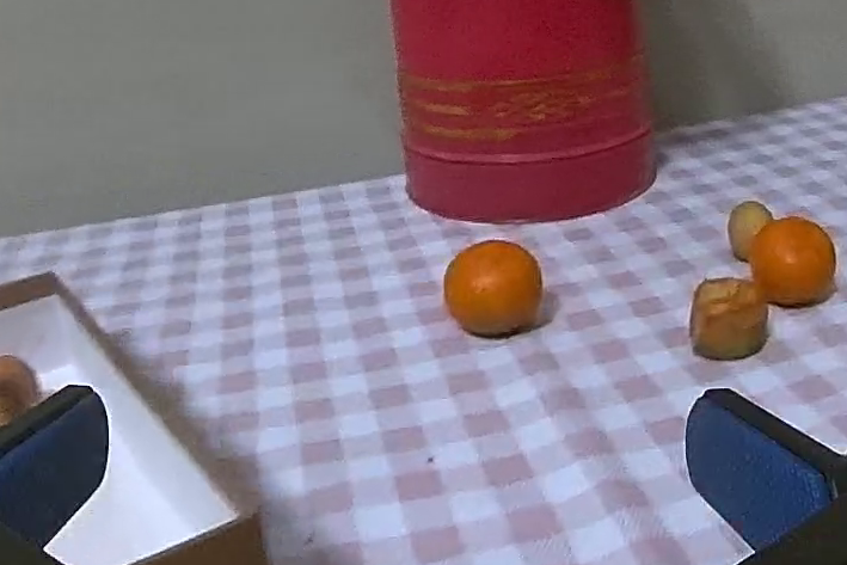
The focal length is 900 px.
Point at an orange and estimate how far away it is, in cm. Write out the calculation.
Location: (492, 288)
Edge pixels: (443, 296), (543, 282)
Apparent size = √((543 − 443)² + (296 − 282)²) = 101 px
Actual size ≈ 4.1 cm
Depth = focal length × actual size ÷ apparent size = 900 × 4.1 ÷ 101 = 36.5 cm
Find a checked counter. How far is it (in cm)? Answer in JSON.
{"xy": [520, 467], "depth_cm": 28.0}
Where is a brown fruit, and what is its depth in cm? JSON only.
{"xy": [729, 318], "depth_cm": 31.9}
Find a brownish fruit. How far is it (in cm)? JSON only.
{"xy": [0, 392], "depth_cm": 31.2}
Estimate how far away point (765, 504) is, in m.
0.11
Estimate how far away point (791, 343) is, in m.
0.33
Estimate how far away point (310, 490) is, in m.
0.28
